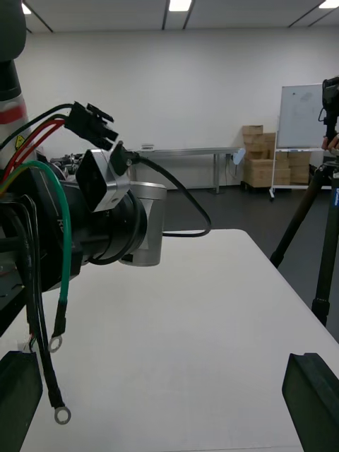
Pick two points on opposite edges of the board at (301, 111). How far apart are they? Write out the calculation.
True size ≈ 89.6 cm
Edges: (301, 85), (301, 148)
Apparent size = 148 - 85 = 63 px
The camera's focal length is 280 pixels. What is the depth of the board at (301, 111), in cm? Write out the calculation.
Depth = focal length · true size / apparent size = 280 · 89.6 / 63 = 398.2 cm
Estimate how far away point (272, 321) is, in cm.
63.2
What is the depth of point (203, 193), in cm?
513.1
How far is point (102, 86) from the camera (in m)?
4.765
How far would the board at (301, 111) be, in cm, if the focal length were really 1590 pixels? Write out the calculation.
Depth = focal length · true size / apparent size = 1590 · 89.6 / 63 = 2261.3 cm
